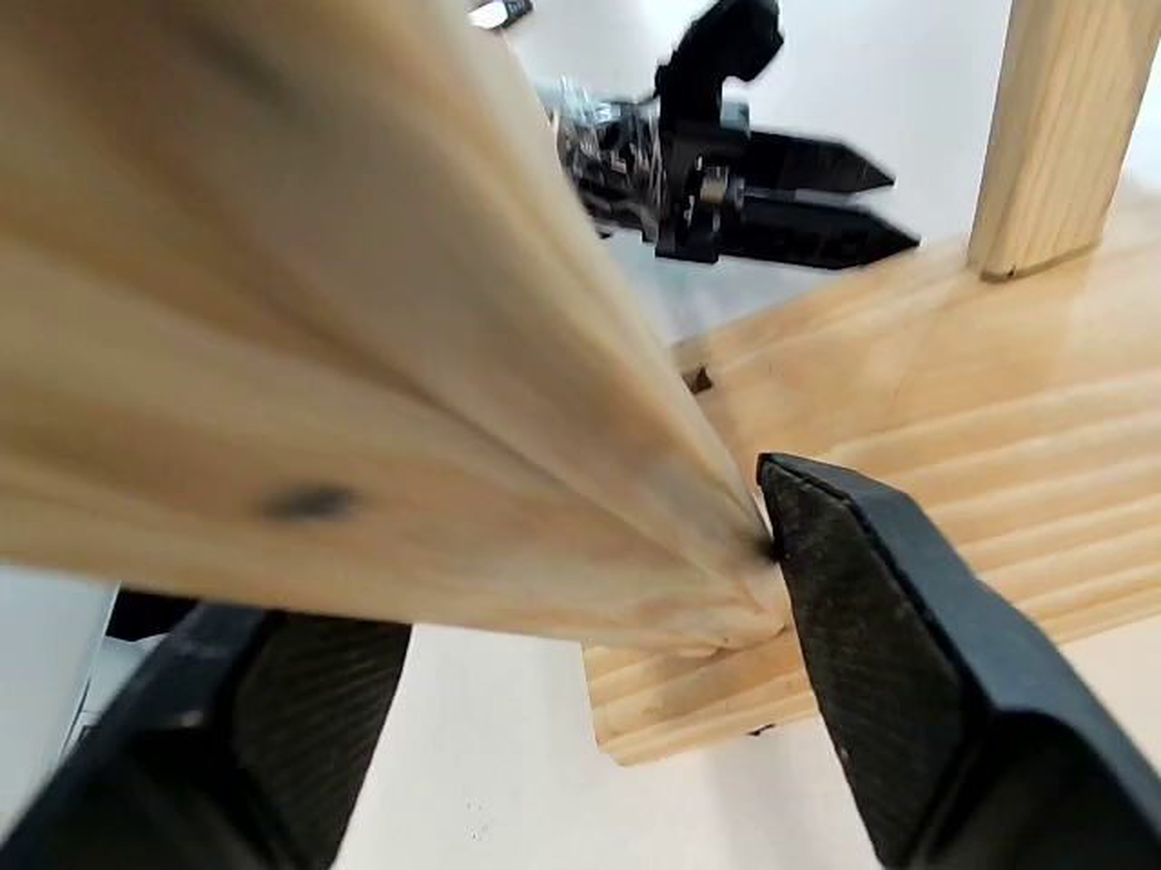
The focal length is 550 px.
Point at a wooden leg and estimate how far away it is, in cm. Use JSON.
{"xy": [1078, 58], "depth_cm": 13.7}
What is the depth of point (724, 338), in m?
0.207
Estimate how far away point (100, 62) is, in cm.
3.1
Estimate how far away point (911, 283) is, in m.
0.192
